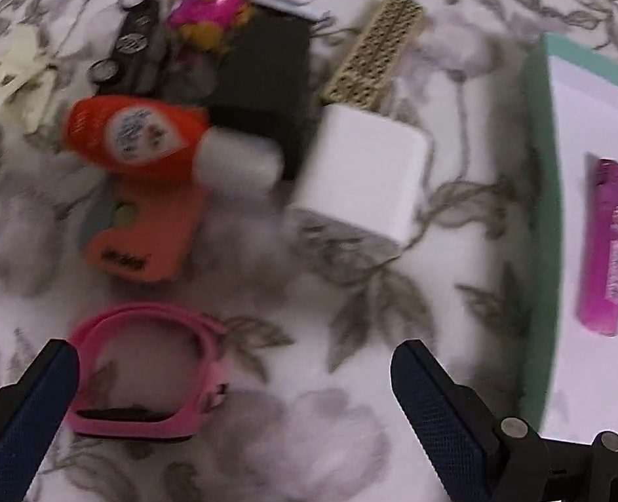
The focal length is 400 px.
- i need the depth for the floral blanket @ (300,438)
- 5.2 inches.
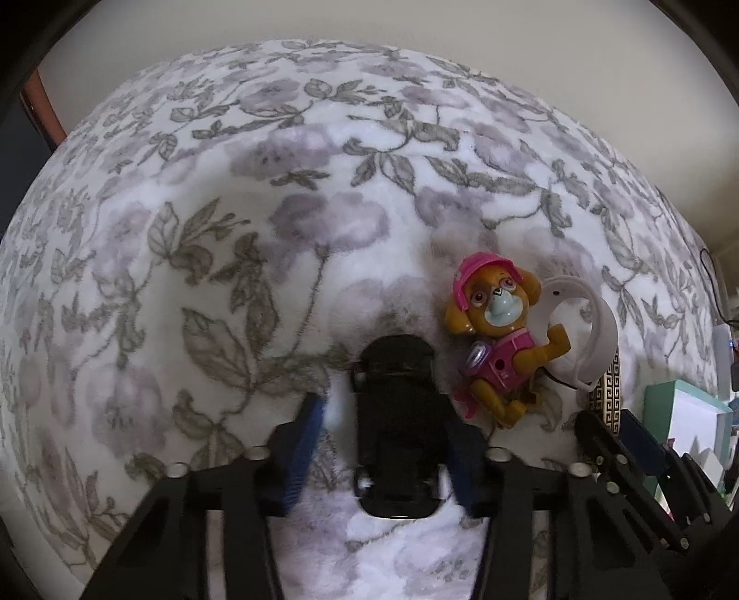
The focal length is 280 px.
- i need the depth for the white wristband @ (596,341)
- 3.7 inches.
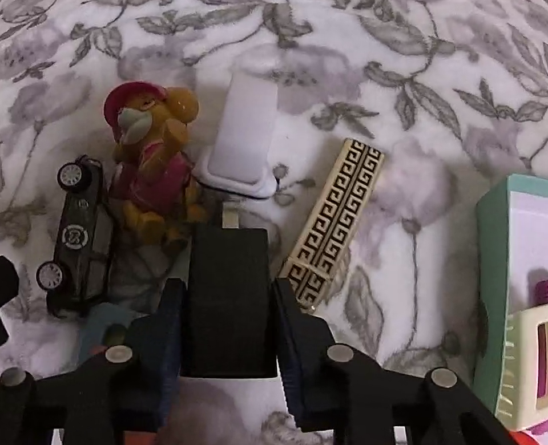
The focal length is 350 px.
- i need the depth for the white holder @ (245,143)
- 4.7 inches.
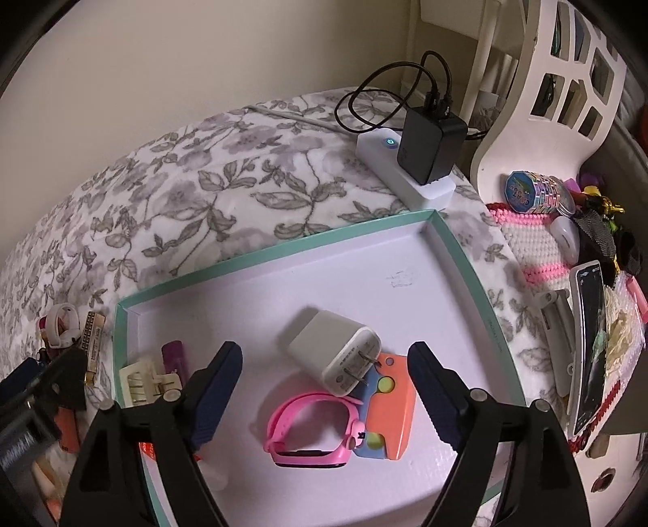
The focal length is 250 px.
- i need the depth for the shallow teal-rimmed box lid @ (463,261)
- 6.8 inches.
